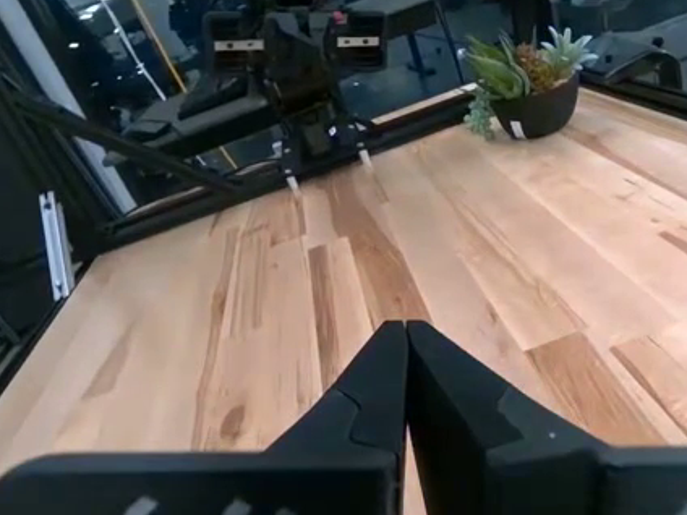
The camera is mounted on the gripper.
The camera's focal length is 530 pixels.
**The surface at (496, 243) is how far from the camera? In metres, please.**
Estimated at 0.447 m.

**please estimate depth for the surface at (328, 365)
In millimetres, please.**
Roughly 384 mm.

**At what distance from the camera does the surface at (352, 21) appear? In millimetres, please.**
Around 555 mm.

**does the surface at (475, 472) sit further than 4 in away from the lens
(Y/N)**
N.

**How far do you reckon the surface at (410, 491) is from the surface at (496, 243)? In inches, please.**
Straight line: 9.5 in.

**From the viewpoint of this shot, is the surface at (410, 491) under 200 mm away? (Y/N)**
N.

